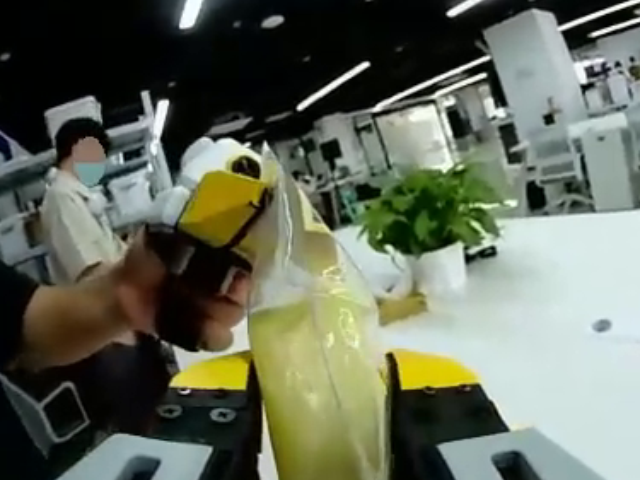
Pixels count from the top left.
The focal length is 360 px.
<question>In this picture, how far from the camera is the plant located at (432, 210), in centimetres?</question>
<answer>Approx. 78.8 cm.</answer>
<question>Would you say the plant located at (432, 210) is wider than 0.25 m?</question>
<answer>No.</answer>
